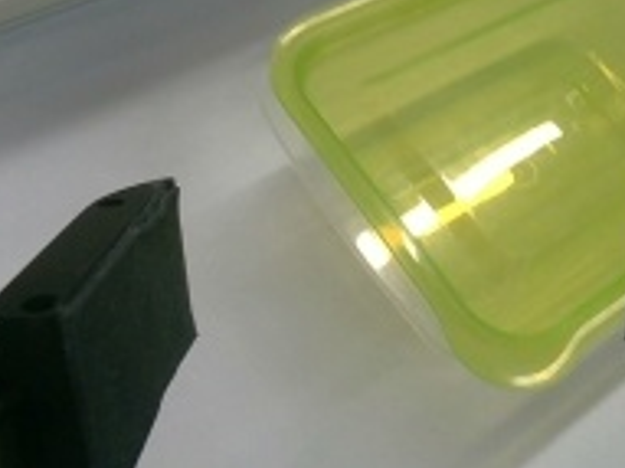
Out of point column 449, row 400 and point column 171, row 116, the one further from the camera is point column 171, row 116.
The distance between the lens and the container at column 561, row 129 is two hundred forty-two millimetres.
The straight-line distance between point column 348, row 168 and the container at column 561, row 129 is one hundred five millimetres.
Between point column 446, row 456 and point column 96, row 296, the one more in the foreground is point column 96, row 296.
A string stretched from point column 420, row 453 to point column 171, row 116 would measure one hundred twenty-nine millimetres.
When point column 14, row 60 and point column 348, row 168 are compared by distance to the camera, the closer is point column 348, row 168.
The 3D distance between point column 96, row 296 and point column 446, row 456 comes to one hundred thirty-seven millimetres.
